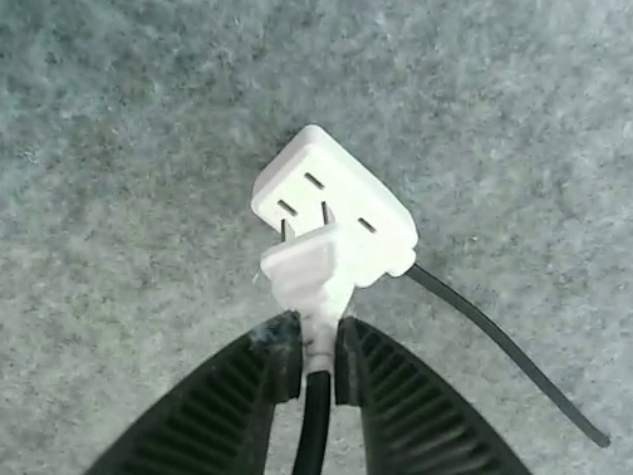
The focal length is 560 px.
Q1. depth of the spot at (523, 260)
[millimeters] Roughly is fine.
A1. 198

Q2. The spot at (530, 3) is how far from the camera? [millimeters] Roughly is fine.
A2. 162

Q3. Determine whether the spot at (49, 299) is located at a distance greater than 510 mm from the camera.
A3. No

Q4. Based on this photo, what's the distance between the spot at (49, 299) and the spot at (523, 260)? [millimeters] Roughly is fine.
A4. 170

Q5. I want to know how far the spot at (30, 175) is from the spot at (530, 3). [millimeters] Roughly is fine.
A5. 164

